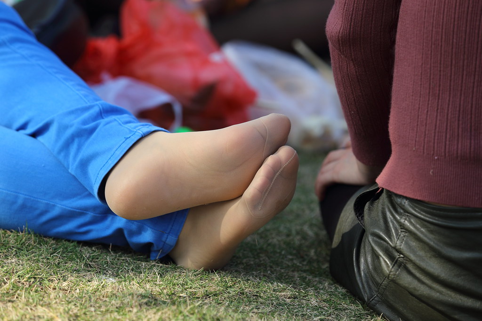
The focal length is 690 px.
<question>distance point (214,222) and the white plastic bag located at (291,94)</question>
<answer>62.6 centimetres</answer>
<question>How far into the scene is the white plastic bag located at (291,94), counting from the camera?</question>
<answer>122.3 centimetres</answer>
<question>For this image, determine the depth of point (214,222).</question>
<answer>63.2 centimetres</answer>
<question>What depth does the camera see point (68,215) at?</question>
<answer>65.8 centimetres</answer>
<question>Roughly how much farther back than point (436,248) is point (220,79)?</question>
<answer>51.6 centimetres</answer>
